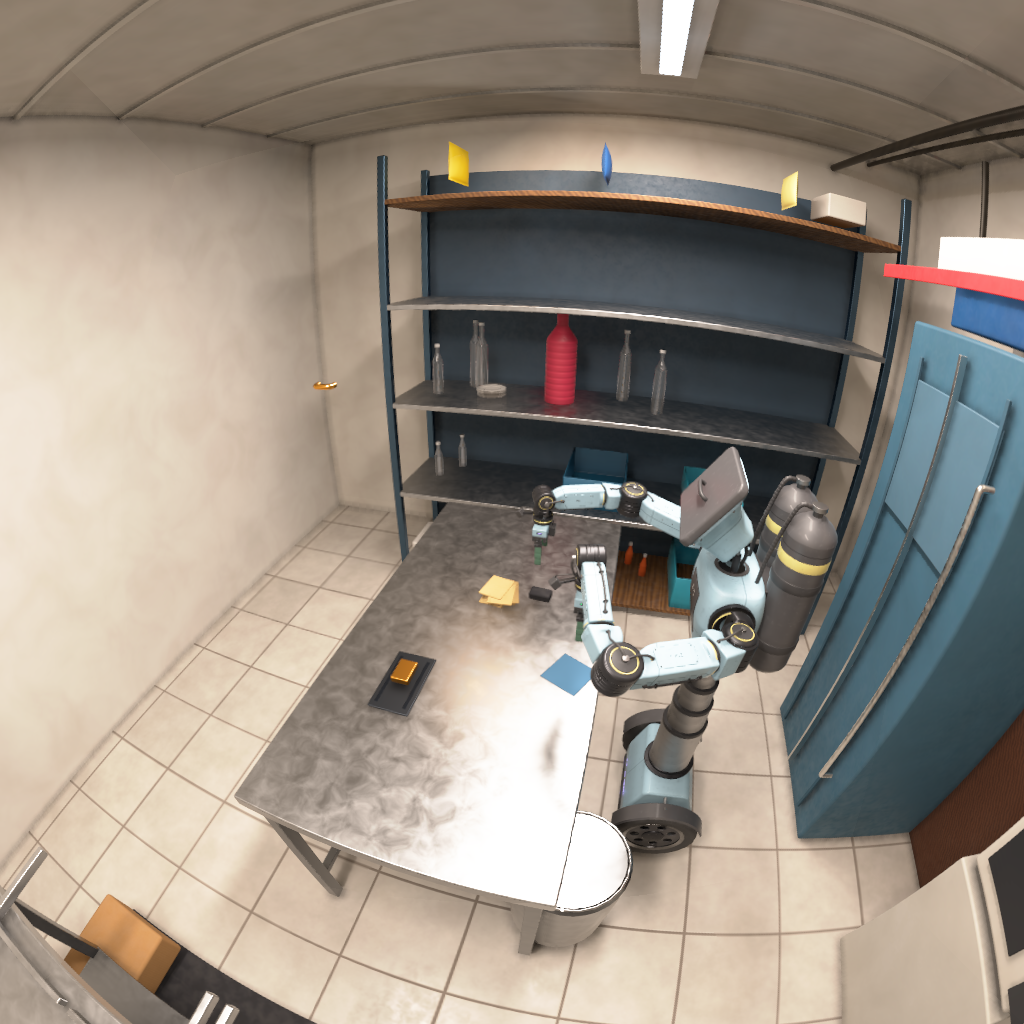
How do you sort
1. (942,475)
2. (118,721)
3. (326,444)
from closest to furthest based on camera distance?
(942,475)
(118,721)
(326,444)

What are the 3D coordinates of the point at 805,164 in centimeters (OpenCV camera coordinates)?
(178.4, -211.3, 213.3)

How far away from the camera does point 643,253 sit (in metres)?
2.552

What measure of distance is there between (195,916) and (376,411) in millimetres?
3424

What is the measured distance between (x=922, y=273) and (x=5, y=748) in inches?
158.62

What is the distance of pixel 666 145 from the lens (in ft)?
7.639

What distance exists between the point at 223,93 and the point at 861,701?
3798 mm

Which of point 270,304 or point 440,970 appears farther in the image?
point 270,304

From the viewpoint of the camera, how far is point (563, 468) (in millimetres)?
3332

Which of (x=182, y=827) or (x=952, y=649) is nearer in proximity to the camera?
(x=952, y=649)

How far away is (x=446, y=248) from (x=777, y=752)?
341.0 centimetres

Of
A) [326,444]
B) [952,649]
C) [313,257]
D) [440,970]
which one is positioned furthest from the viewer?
[326,444]

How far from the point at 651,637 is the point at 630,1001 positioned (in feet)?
6.577

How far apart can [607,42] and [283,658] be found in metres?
3.432

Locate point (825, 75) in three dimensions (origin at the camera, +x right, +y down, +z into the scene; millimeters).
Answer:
(1267, -1764, 1162)

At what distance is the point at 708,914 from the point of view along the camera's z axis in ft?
4.464

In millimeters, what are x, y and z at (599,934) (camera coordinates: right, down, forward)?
(320, 1544, 1340)

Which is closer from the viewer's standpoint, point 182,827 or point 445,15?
point 445,15

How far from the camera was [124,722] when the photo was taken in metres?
1.974

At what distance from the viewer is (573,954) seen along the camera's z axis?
127.3cm

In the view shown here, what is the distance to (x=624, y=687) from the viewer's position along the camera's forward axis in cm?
95.5

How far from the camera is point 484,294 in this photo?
2898 millimetres

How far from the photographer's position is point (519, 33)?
4.286ft
